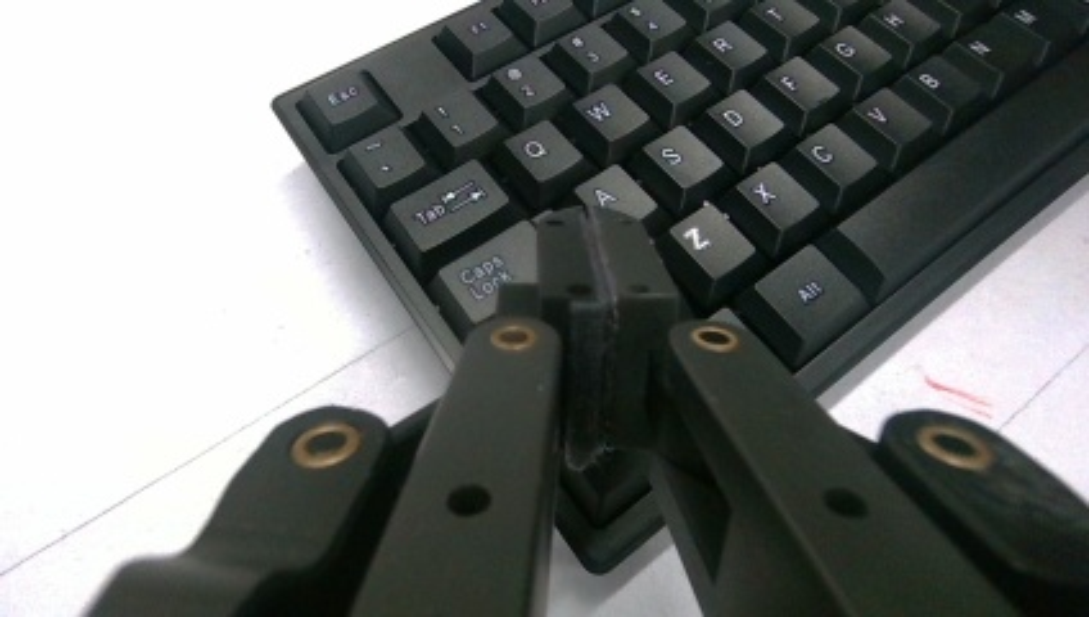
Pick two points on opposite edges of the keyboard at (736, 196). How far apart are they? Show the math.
Actual size ~ 16.0 cm
Endpoints: (332, 196), (1054, 196)
Size in the image = 1054 - 332 = 722 px
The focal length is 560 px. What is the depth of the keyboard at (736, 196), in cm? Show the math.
Distance = focal length * actual size / size in the image = 560 * 16.0 / 722 = 12.4 cm
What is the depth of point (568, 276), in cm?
8.1
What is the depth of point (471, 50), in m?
0.134
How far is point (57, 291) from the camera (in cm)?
12.7
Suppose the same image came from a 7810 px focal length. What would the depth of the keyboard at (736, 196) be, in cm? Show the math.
Distance = focal length * actual size / size in the image = 7810 * 16.0 / 722 = 173.1 cm
